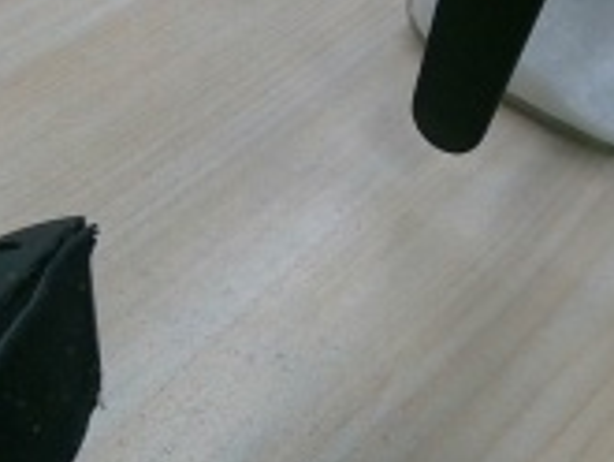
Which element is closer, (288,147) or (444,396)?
(444,396)

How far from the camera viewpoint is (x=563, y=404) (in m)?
0.147

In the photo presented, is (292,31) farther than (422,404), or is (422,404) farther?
(292,31)

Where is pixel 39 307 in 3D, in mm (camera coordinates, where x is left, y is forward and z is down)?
(26, 79, 7)

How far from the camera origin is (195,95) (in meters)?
0.184

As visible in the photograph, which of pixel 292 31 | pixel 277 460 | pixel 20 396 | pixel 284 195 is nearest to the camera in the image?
pixel 20 396

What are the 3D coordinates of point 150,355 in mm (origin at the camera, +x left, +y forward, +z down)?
(28, 148, 22)

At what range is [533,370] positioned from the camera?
15.0 centimetres

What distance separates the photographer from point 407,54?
0.196 m

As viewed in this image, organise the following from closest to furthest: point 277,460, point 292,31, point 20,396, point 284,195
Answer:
point 20,396 < point 277,460 < point 284,195 < point 292,31

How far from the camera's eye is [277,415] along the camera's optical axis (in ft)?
0.468

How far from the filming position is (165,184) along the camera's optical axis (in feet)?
0.556

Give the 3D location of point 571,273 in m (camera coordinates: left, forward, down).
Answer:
(-0.054, 0.162, 0.009)

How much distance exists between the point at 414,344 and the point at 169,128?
0.234 ft

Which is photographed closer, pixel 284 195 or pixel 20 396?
pixel 20 396

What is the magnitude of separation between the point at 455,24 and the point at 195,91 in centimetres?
6.9

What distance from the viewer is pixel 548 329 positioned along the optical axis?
15.5cm

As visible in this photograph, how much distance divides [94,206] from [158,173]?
0.015 meters

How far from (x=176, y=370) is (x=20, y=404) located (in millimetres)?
71

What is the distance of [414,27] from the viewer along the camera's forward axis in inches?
7.90

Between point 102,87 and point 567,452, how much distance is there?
124mm

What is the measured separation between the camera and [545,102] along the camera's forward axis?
0.582ft

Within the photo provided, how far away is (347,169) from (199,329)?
0.159ft
